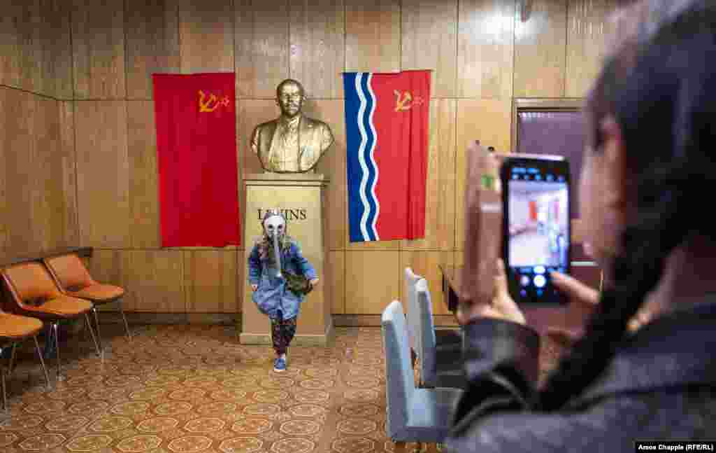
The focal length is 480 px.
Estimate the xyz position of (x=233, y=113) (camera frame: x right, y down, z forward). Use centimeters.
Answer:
(-134, -122, 515)

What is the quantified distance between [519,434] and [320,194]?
4222 millimetres

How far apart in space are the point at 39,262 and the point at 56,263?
0.43 ft

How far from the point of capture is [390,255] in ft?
17.2

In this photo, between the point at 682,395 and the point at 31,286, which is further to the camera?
the point at 31,286

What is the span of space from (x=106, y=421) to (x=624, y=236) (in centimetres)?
337

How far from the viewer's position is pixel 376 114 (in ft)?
16.6

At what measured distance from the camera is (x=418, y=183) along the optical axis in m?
5.11

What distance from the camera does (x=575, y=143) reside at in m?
4.93

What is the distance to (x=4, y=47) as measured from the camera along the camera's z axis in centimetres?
444

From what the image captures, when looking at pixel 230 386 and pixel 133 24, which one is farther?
pixel 133 24

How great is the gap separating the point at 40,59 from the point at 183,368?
3588 mm

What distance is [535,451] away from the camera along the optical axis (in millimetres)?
401

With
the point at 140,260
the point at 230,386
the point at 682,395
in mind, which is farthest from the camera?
the point at 140,260

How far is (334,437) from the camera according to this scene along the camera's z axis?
2775 mm

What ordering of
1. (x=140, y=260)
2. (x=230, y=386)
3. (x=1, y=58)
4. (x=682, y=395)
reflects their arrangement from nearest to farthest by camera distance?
(x=682, y=395)
(x=230, y=386)
(x=1, y=58)
(x=140, y=260)

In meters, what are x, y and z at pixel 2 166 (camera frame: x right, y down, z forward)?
(-3.31, -0.56, 4.43)

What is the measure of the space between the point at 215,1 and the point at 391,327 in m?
4.53

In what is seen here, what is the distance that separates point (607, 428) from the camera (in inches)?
15.5

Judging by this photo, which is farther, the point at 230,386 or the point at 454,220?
the point at 454,220

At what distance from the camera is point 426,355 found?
251 centimetres

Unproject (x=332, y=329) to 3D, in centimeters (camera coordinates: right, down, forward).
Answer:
(-27, 108, 500)

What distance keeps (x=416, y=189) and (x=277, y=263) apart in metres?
1.95
